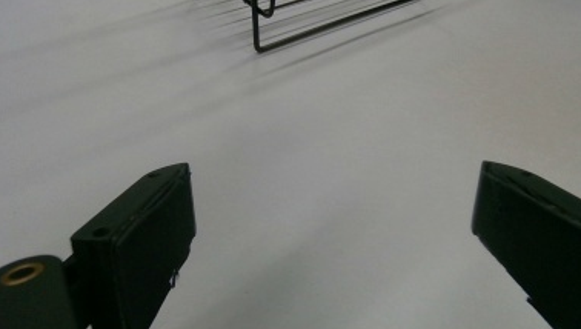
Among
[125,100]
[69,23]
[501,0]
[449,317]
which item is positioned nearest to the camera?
[449,317]

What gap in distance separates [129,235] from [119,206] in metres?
0.01

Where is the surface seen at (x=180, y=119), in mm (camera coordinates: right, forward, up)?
(-69, 211, 29)

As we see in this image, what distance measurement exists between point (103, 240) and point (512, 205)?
0.09 m

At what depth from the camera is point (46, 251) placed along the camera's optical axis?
15.4 cm

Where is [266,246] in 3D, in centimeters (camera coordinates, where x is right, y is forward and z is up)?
(-1.1, 16.1, -3.9)

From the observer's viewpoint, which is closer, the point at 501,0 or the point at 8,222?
the point at 8,222

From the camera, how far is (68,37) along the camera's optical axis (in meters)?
0.26

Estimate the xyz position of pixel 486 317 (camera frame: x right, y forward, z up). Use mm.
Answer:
(86, 144, -67)

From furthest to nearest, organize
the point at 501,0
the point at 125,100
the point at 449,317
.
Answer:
1. the point at 501,0
2. the point at 125,100
3. the point at 449,317

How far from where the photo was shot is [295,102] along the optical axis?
0.23 m

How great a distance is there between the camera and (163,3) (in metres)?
0.30

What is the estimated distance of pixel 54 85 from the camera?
0.741 ft

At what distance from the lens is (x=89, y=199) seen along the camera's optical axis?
0.568ft

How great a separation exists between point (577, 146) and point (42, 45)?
0.39 meters

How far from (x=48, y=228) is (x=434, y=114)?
233 millimetres

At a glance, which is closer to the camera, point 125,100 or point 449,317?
point 449,317

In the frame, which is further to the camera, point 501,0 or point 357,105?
point 501,0

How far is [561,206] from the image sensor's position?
2.64 inches

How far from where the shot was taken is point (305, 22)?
29.4cm

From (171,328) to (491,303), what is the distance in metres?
0.14

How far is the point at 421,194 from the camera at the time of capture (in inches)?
7.25

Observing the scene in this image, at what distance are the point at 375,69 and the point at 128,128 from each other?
17.9 centimetres
